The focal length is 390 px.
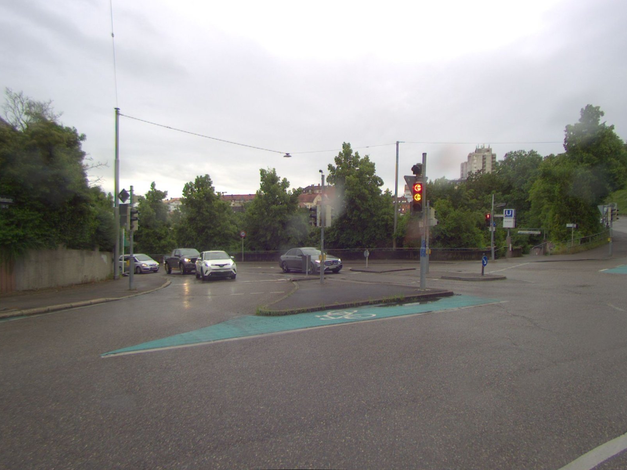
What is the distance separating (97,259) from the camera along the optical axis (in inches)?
732

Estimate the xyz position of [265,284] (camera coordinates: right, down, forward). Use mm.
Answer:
(-1884, 1847, 15040)

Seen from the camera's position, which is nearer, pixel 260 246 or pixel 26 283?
pixel 26 283

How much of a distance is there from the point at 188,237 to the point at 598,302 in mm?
41681

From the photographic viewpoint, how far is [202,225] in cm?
4439

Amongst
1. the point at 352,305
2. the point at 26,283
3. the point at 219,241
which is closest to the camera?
the point at 352,305

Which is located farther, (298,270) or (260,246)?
(260,246)

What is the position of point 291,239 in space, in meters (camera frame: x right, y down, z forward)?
(-2.21, 0.49, 38.40)

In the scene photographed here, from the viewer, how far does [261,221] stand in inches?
1566

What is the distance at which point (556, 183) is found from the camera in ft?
108

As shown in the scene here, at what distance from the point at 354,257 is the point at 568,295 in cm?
2199

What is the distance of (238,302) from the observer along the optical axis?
10.1 meters

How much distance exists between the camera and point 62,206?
47.4ft

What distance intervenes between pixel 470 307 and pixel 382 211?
78.8ft

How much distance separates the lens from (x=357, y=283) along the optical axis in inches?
521

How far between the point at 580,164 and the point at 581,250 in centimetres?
893

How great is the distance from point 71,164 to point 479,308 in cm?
1500

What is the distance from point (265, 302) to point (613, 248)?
28867 mm

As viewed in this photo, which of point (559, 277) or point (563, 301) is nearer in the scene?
point (563, 301)

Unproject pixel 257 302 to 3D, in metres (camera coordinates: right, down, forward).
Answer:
(-1.31, 1.53, 9.02)

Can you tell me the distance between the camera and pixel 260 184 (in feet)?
132

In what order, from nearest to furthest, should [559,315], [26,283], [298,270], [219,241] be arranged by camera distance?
1. [559,315]
2. [26,283]
3. [298,270]
4. [219,241]

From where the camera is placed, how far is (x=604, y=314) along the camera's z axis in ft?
26.1
